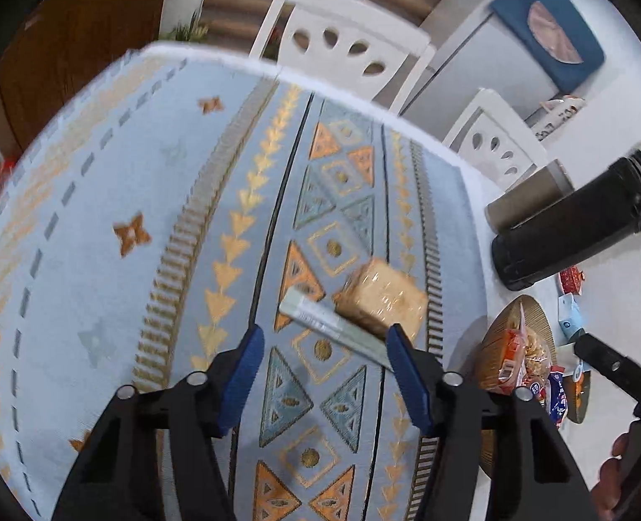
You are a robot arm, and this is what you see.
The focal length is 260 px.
How far is point (324, 295) from me, looking through this camera? Roughly 23.5 centimeters
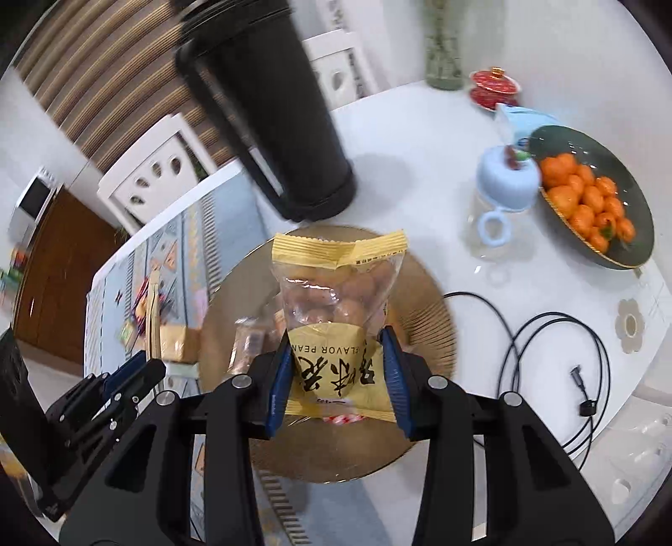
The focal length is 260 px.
How far is point (369, 165) from me, looking through this camera? Roughly 41.5 centimeters
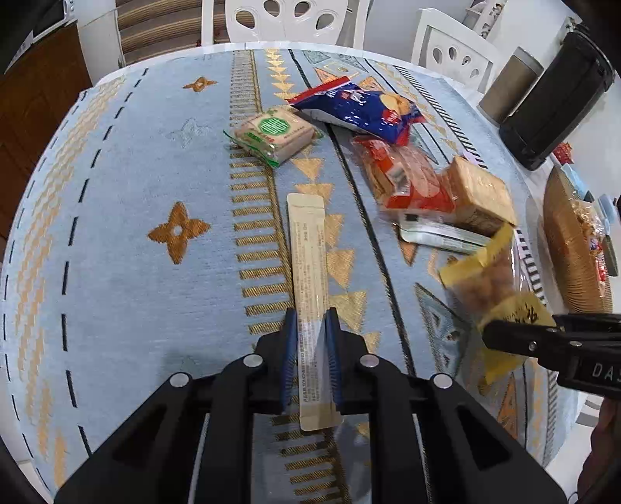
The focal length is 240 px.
How far is point (434, 253) from me, looking through this camera? Roughly 16.3 centimeters
